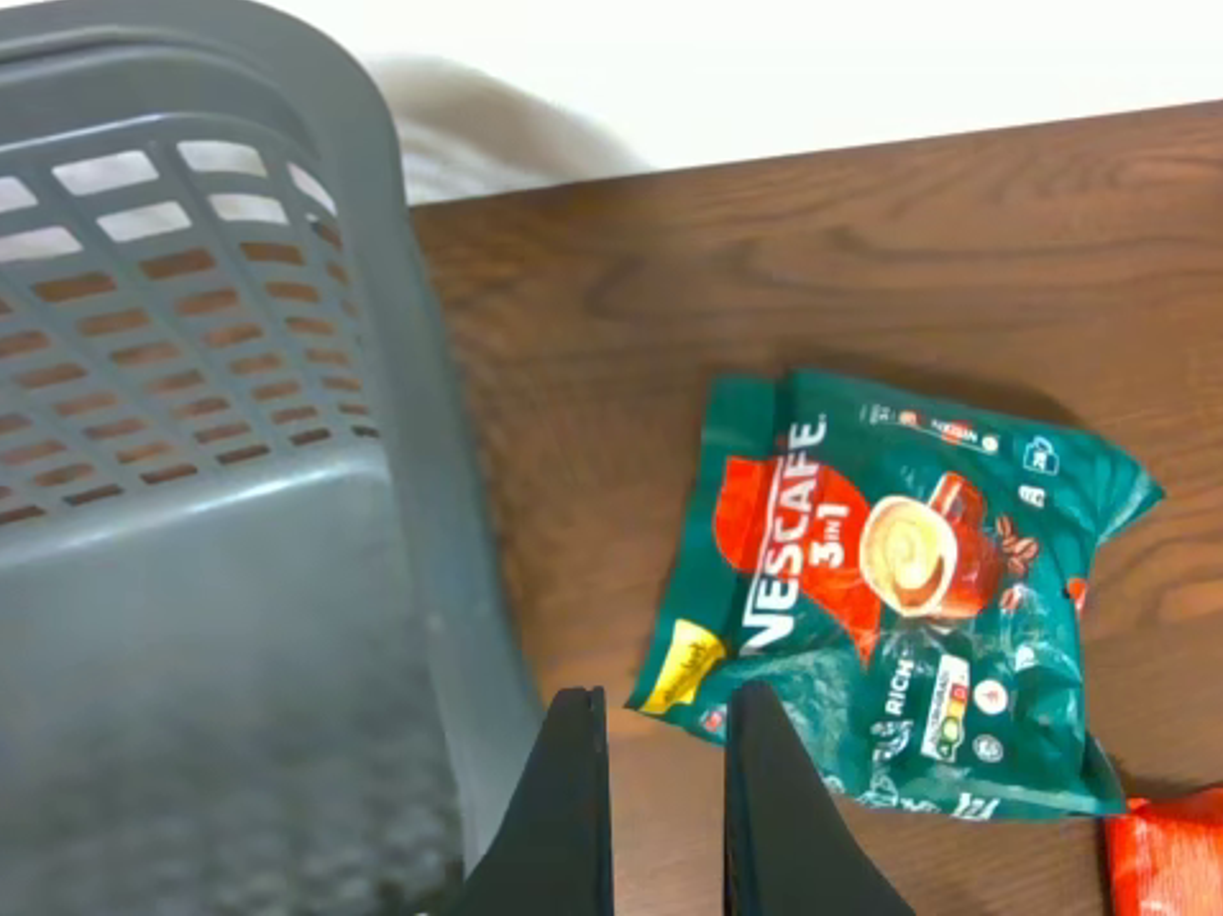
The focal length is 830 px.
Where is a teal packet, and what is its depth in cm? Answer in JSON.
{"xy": [904, 515], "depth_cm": 39.9}
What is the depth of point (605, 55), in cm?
46.5
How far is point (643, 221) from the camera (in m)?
0.55
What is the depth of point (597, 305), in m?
0.52
